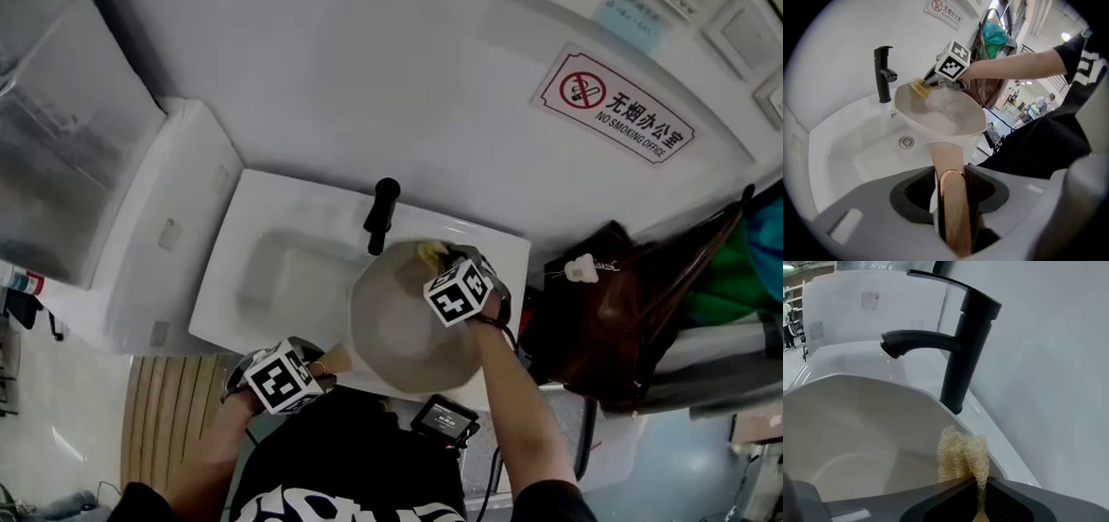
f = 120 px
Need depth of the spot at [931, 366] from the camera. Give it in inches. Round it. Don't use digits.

fourteen inches

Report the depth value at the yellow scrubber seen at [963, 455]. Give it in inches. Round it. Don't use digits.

four inches

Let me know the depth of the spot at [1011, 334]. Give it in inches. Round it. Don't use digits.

eight inches

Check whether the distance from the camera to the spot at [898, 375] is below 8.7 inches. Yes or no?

no

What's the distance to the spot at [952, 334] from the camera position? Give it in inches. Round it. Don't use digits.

sixteen inches

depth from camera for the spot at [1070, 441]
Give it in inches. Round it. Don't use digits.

four inches

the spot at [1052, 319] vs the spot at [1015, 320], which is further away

the spot at [1015, 320]

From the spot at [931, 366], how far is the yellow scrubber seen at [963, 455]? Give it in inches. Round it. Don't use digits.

eleven inches

